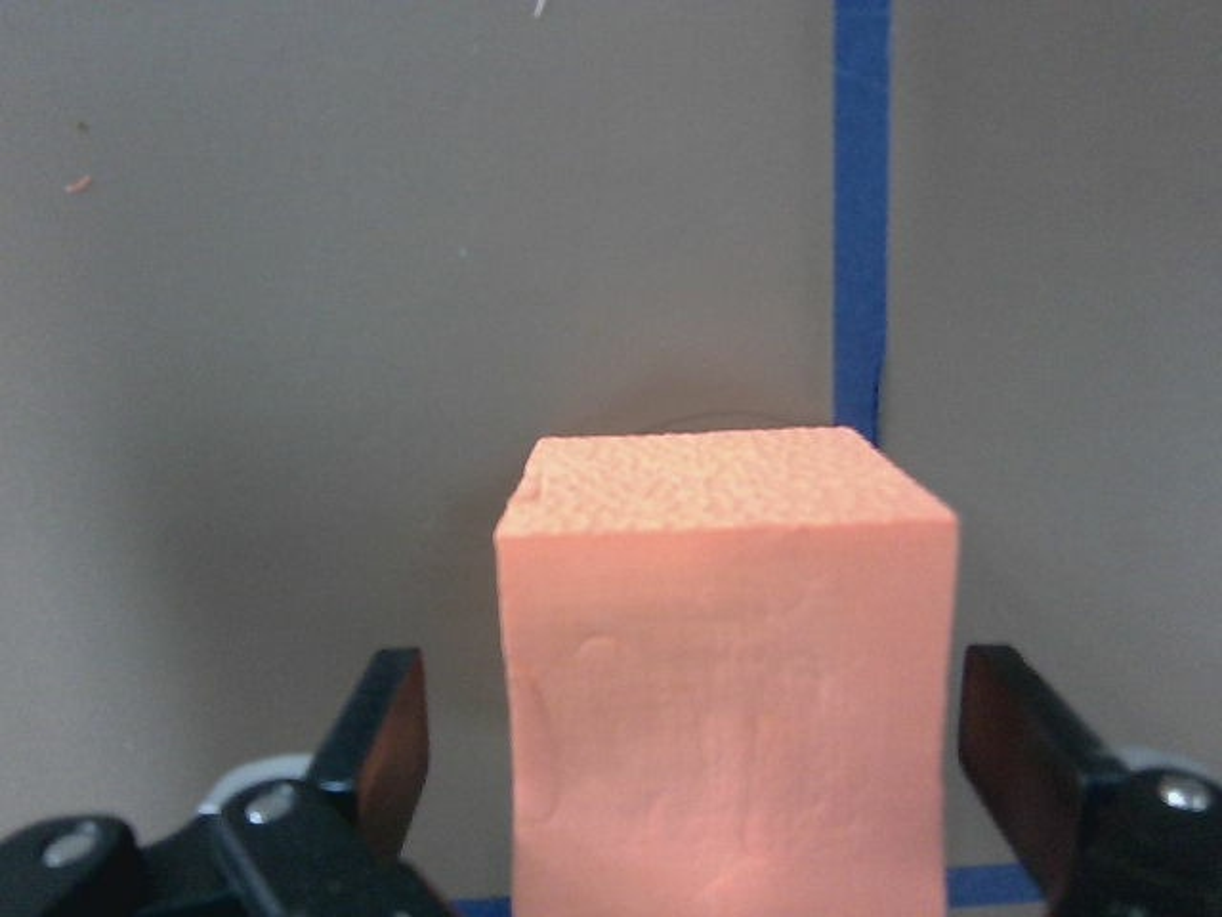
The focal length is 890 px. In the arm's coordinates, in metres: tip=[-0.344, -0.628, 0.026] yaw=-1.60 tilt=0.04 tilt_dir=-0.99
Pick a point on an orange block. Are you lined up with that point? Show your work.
Orange block: pixel (726, 669)
Where the gripper would land: (691, 672)
Gap right in the image ≈ 0.001 m
Gap up in the image ≈ 0.018 m
Image right, in the arm's axes = (cos(yaw), sin(yaw)) = (cos(-1.60), sin(-1.60)) = (-0.029, -1.000)
Image up, in the arm's axes = (-sin(yaw), cos(yaw)) = (1.000, -0.029)
Move = gap right × image right + gap up × image up = 0.001 × (-0.029, -1.000) + 0.018 × (1.000, -0.029) = (0.018, -0.002) m
Target = tip + move = (-0.344, -0.628) + (0.018, -0.002) = (-0.326, -0.630) m
Length of the move = √(0.018² + (-0.002)²) = 0.018 m
Lined up (within 0.02 m)? 0.018 < 0.02, so yes
